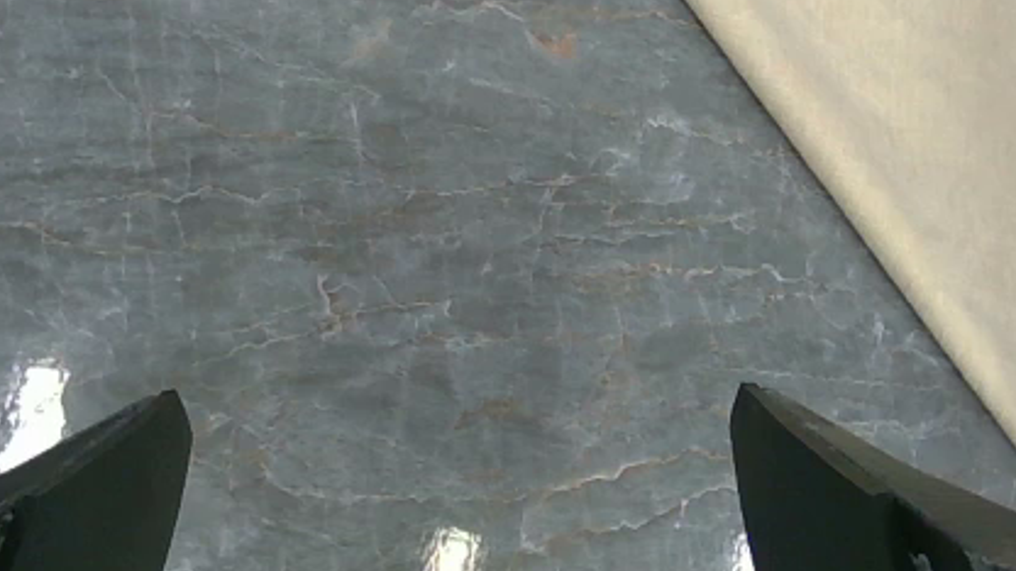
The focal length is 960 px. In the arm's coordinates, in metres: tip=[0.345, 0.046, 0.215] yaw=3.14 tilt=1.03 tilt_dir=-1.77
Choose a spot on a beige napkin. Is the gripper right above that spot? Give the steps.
Beige napkin: at (983, 35)
Going straight down, the gripper lands at: (290, 412)
Gap right in the picture ≈ 0.327 m
Gap up in the picture ≈ 0.179 m
Picture right, in the arm's axes = (cos(yaw), sin(yaw)) = (cos(3.14), sin(3.14)) = (-1.000, 0.002)
Picture up, in the arm's axes = (-sin(yaw), cos(yaw)) = (-0.002, -1.000)
Move = gap right × picture right + gap up × picture up = 0.327 × (-1.000, 0.002) + 0.179 × (-0.002, -1.000) = (-0.327, -0.178) m
Goal = tip + move = (0.345, 0.046) + (-0.327, -0.178) = (0.018, -0.132) m
Distance to move = √((-0.327)² + (-0.178)²) = 0.372 m
Lined up (within 0.02 m)? 0.372 ≥ 0.02, so no
